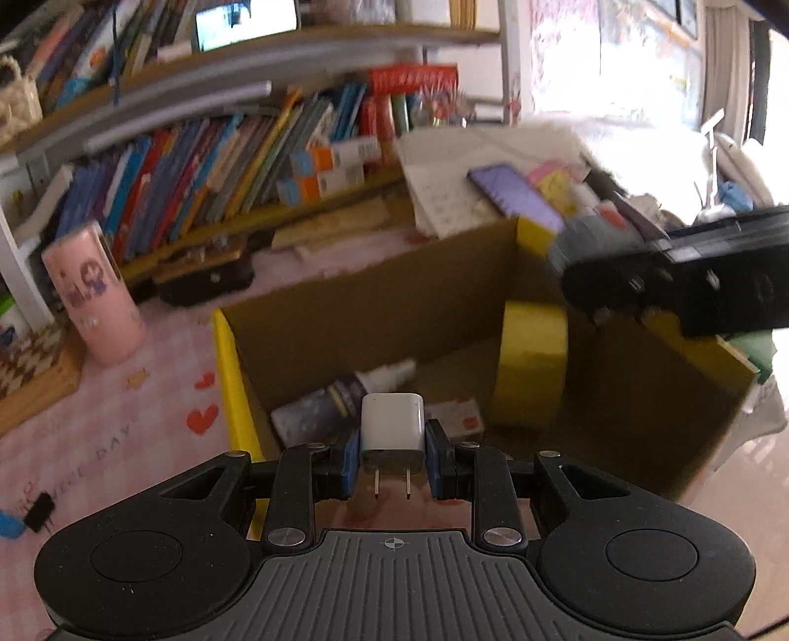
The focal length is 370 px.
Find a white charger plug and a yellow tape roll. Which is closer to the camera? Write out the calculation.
White charger plug: pixel (392, 432), depth: about 13.1 cm
Yellow tape roll: pixel (530, 370), depth: about 21.0 cm
Compare the depths: 13.1 < 21.0
Closer: white charger plug
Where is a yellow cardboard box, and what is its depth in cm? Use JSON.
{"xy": [232, 375], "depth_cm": 16.8}
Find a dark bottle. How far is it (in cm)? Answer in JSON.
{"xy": [340, 400], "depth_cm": 25.4}
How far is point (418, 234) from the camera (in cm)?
50.5
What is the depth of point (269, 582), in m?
0.047
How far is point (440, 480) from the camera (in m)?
0.094
